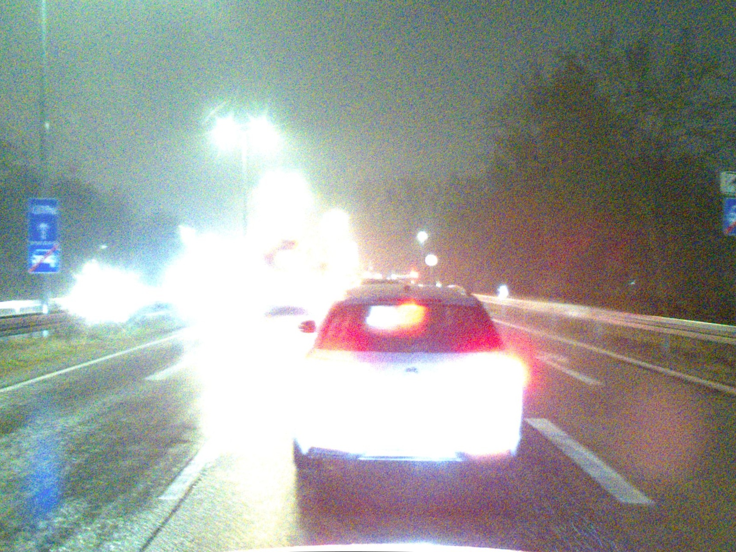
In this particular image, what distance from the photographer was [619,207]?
86.0 ft

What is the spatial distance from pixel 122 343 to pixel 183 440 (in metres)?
10.9

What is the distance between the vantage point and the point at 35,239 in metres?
15.4

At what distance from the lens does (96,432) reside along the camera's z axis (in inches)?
290

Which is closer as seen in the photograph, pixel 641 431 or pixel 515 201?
pixel 641 431

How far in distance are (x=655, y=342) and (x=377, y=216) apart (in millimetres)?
14224

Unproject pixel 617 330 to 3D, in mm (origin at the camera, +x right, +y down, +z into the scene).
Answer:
(6672, 1383, 20096)

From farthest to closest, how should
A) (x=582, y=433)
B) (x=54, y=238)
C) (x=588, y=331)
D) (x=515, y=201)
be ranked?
(x=515, y=201)
(x=588, y=331)
(x=54, y=238)
(x=582, y=433)

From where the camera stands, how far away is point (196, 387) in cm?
1033

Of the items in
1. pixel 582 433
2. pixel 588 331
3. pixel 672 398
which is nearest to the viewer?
pixel 582 433

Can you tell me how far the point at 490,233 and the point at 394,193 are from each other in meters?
54.1

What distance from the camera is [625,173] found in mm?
25909

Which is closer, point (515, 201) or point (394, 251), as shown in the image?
point (394, 251)

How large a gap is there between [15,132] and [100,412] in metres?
9.10

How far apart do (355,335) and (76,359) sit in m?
10.2

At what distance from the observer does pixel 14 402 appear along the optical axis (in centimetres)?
899

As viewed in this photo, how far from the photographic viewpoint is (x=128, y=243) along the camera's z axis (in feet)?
52.6

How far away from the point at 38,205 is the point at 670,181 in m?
19.0

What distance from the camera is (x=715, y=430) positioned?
307 inches

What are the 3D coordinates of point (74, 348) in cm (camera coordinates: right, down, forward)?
(-609, 144, 1529)

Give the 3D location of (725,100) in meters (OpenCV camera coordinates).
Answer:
(12.10, -5.67, 25.50)

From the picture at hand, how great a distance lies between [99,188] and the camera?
1580 cm

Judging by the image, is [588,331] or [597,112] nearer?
[588,331]
